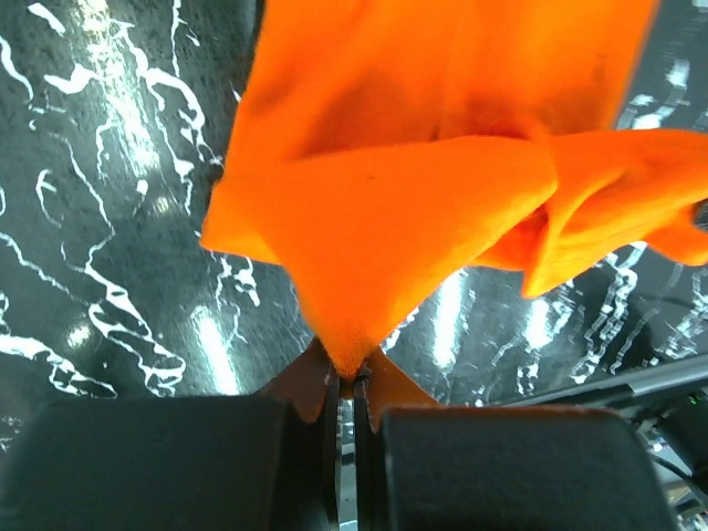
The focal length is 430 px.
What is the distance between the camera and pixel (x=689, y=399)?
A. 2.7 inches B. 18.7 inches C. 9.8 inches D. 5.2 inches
B
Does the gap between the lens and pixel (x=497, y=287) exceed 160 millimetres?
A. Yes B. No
A
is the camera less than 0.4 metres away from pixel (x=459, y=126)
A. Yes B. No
A
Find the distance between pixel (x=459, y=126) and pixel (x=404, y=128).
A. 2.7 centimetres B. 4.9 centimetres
A
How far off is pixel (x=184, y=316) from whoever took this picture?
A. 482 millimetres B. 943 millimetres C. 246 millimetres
C
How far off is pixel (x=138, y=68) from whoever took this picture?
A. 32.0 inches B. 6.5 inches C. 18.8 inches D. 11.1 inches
B
